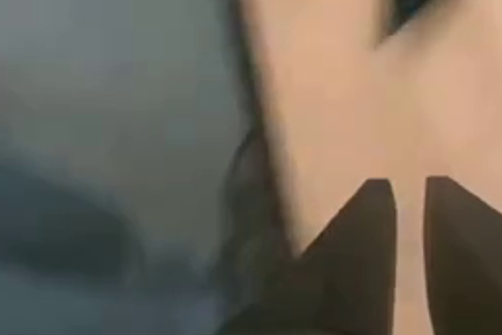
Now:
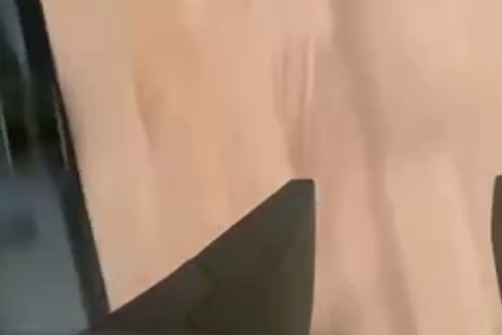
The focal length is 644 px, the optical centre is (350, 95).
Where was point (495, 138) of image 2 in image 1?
out of view
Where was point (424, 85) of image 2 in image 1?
out of view
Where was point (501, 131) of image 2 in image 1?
out of view
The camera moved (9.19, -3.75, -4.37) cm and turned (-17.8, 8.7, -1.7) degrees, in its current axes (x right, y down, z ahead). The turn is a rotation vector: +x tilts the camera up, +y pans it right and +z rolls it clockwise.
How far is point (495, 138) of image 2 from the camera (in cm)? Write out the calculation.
Match in image 1: out of view, so can't triangulate
Depth by eye: about 34.4 cm
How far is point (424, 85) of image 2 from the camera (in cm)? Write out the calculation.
Match in image 1: out of view, so can't triangulate
Depth by eye: about 35.5 cm
